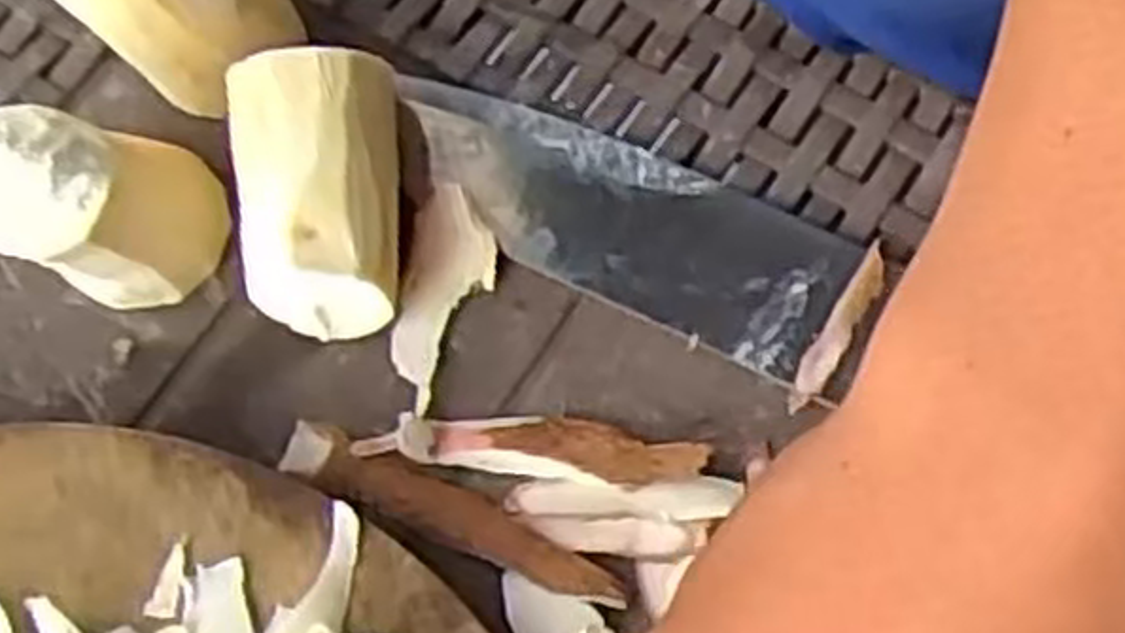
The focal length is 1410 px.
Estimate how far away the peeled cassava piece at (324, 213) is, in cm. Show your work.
Edges: (311, 45), (324, 343)
Real size ≈ 6.5 cm
Size in the image = sqrt((324 - 311)^2 + (343 - 45)^2) = 298 px
Distance = focal length * real size / size in the image = 1410 * 6.5 / 298 = 30.8 cm
